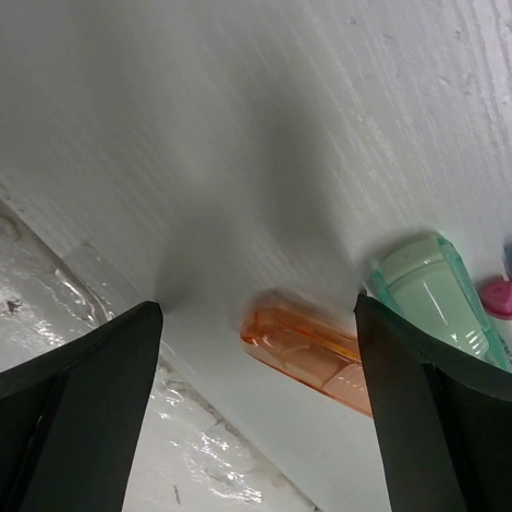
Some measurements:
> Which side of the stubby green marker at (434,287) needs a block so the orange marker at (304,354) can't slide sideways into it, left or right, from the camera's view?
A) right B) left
B
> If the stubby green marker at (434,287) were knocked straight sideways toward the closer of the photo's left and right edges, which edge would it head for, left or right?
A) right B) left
A
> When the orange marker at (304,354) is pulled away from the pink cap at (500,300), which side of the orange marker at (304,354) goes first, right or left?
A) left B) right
A
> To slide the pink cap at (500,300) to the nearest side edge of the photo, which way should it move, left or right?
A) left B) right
B
